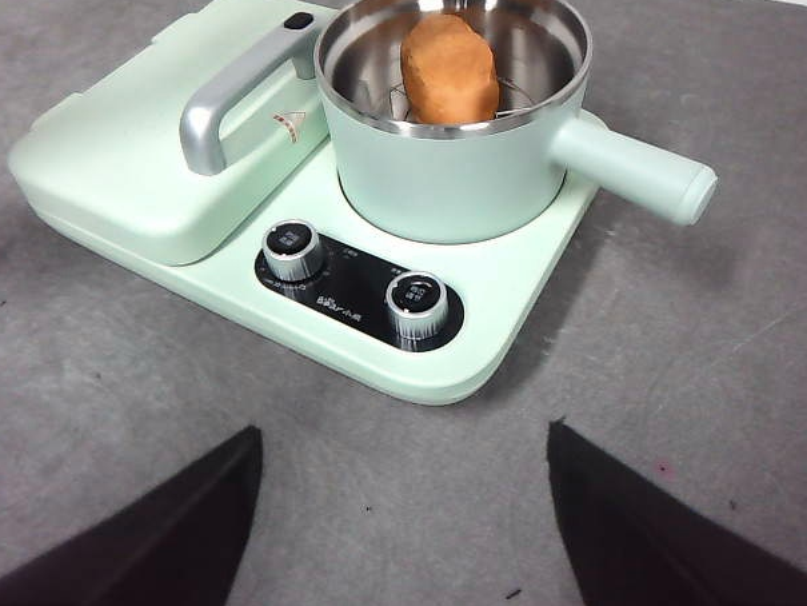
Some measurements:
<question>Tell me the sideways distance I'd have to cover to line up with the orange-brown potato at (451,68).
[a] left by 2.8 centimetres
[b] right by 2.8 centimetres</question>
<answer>[b]</answer>
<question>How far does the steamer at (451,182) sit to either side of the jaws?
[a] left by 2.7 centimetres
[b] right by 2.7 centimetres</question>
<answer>[b]</answer>
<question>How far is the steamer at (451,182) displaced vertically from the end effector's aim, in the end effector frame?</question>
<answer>Up by 1.3 centimetres.</answer>
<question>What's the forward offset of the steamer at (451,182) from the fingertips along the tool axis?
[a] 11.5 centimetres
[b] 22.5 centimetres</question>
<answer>[b]</answer>
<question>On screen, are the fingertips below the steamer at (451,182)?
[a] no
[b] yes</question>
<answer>[b]</answer>
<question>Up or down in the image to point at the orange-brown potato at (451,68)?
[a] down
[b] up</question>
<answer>[b]</answer>
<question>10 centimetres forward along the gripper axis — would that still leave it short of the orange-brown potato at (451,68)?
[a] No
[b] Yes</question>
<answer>[b]</answer>
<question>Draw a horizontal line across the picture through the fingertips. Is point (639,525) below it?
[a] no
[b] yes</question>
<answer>[b]</answer>
